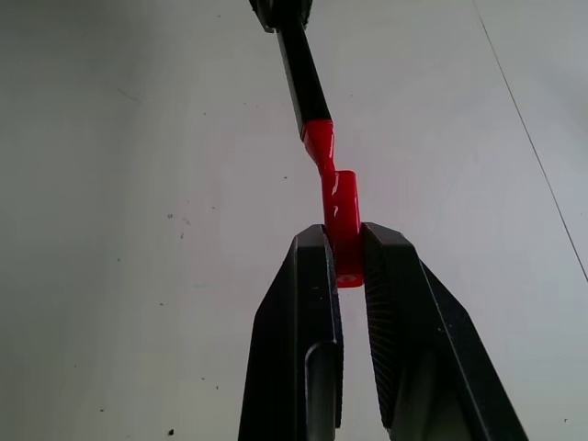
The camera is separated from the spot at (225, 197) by 0.180 meters.
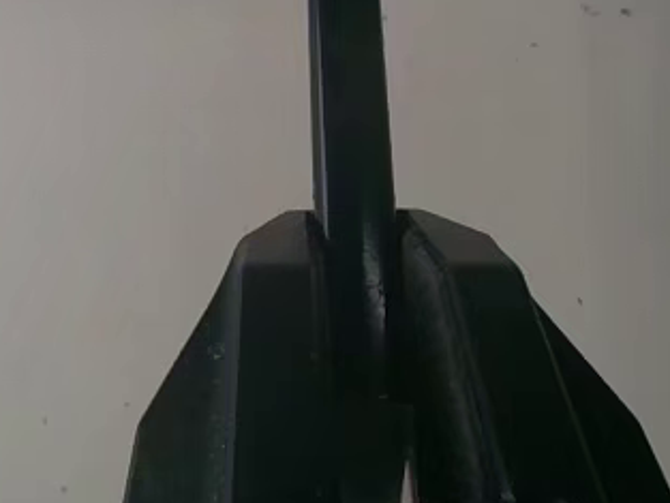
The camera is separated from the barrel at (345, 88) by 0.096 meters.
